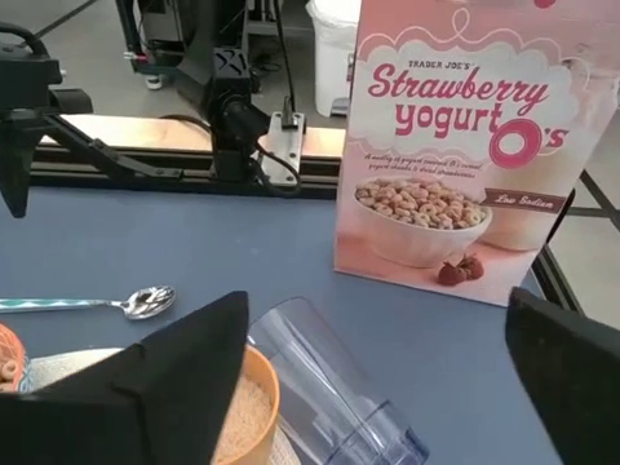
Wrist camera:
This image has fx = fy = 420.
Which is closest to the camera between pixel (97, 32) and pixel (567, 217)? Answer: pixel (567, 217)
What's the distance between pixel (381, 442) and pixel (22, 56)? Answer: ~0.370 metres
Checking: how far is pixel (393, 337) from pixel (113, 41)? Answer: ~3.514 metres
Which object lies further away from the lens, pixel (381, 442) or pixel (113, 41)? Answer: pixel (113, 41)
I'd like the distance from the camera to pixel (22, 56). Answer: ~0.285 metres
